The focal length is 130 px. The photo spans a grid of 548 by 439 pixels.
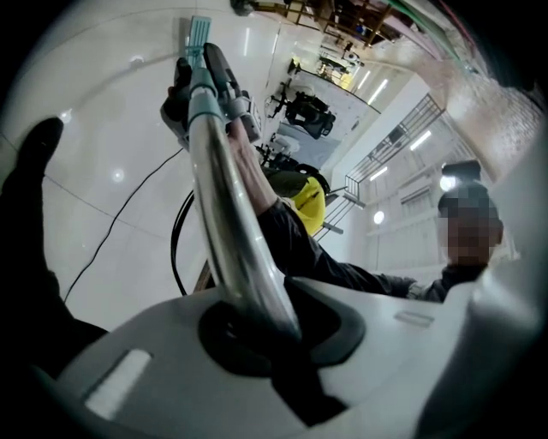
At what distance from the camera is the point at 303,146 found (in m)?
3.345

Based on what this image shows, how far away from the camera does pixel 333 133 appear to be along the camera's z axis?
2.773 meters

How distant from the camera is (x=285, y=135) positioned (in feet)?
10.238

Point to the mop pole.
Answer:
(232,224)

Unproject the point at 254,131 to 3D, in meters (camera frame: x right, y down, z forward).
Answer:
(-0.044, -0.193, 0.253)

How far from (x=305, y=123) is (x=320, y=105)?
0.412 m

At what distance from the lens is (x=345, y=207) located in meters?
4.410

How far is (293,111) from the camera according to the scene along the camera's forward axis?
1670 millimetres

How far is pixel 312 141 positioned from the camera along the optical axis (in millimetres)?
3136

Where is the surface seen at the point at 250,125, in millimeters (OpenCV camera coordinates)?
(-52, -202, 243)

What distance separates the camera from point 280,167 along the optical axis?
274.2 centimetres

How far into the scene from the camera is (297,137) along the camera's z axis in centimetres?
315.7
